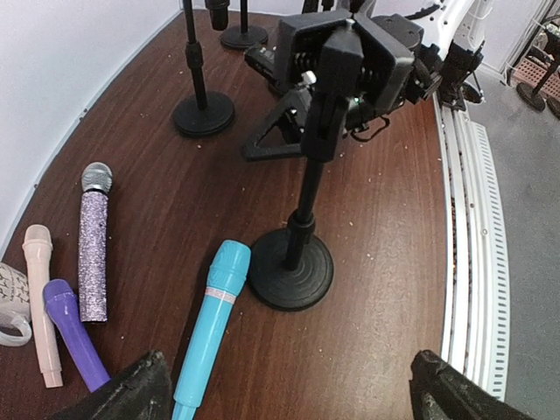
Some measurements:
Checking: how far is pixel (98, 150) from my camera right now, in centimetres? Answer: 44.3 centimetres
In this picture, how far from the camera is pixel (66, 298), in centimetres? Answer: 29.2 centimetres
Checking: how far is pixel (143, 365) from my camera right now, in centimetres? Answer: 7.8 centimetres
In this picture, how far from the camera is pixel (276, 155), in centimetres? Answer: 28.1 centimetres
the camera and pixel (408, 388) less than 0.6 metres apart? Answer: yep
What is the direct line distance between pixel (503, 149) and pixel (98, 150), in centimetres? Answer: 81.3 centimetres
